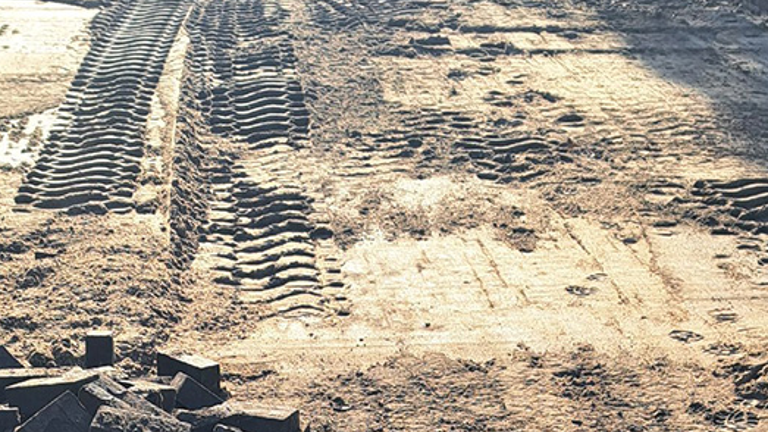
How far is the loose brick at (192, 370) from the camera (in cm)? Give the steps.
Edge pixels: (155, 359), (221, 379)
Real span ≈ 25.2 cm
Span in the image = sqrt((221 - 155)^2 + (379 - 359)^2) = 69 px
Focal length ≈ 1200 px
Distance = focal length * real span / span in the image = 1200 * 25.2 / 69 = 438.3 cm
